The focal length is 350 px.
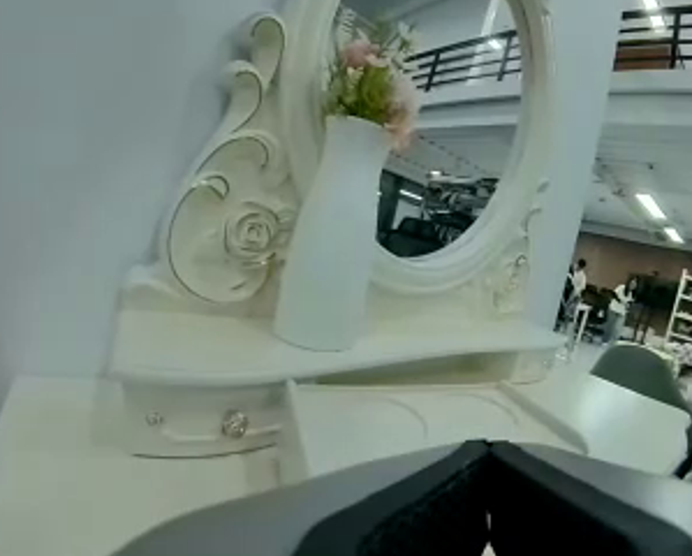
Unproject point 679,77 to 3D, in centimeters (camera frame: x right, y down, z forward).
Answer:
(240.4, -164.1, 161.8)

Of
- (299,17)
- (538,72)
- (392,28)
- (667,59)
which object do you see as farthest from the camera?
(667,59)

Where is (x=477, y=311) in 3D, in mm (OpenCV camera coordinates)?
(246, 66, 630)

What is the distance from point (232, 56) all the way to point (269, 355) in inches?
12.03

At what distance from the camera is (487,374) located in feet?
1.869

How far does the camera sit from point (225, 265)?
0.396m

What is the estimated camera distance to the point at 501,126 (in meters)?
0.644

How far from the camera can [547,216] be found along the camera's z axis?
692 millimetres

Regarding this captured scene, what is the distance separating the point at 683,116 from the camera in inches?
65.52

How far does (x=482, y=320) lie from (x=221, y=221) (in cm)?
49.1

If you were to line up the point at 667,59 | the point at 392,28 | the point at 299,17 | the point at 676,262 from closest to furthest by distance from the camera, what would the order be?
the point at 392,28
the point at 299,17
the point at 667,59
the point at 676,262

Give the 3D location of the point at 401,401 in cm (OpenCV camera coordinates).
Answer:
(4.7, 11.6, 31.8)

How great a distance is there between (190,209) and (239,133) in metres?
0.091

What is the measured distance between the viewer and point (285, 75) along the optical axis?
1.199 feet

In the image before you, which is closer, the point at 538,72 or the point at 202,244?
the point at 202,244

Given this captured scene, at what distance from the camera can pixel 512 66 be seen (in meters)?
0.600

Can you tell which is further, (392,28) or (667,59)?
(667,59)

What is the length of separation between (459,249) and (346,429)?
424 millimetres

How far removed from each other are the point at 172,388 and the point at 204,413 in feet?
0.123

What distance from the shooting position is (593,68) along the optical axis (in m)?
0.689

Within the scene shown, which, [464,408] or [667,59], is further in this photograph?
[667,59]

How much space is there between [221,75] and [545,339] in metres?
0.665

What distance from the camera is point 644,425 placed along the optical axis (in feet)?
1.403
